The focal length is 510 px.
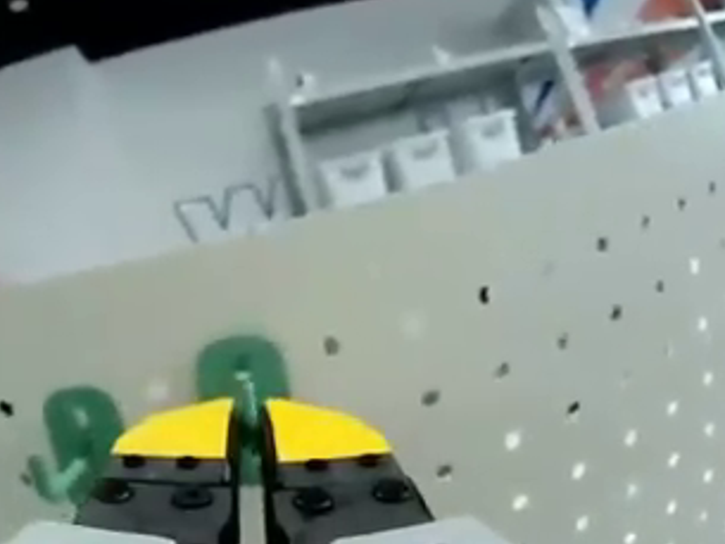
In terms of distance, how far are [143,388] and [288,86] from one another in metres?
2.20

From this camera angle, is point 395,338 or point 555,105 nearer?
point 395,338

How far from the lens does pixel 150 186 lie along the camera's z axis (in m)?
2.44

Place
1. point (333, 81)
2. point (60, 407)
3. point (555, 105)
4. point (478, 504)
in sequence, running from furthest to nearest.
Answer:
point (555, 105) → point (333, 81) → point (478, 504) → point (60, 407)

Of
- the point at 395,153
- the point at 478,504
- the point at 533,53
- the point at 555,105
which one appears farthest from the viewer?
the point at 555,105

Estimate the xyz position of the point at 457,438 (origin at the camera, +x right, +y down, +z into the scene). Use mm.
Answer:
(32, 54, 157)

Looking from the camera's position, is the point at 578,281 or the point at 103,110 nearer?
the point at 578,281

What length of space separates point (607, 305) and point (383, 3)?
309.1 centimetres

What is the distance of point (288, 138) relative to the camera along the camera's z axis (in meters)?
2.00

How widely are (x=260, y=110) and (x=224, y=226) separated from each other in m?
0.67

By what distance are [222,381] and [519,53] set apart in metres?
2.63

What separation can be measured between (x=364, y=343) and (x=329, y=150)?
2.62 metres

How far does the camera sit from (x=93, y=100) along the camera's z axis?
2.37 meters

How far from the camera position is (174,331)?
13.8 centimetres

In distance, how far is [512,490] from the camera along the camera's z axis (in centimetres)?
16.2

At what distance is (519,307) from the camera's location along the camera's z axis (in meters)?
0.16

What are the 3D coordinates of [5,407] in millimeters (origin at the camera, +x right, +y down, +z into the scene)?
(-107, 49, 127)

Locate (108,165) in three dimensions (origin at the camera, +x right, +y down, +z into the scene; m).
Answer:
(-1.325, -0.536, 2.365)

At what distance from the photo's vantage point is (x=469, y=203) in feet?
0.52

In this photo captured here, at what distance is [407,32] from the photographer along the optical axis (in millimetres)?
2817

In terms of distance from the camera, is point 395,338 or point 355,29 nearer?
point 395,338

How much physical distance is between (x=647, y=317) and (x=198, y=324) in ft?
0.53

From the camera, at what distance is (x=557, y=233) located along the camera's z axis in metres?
0.17
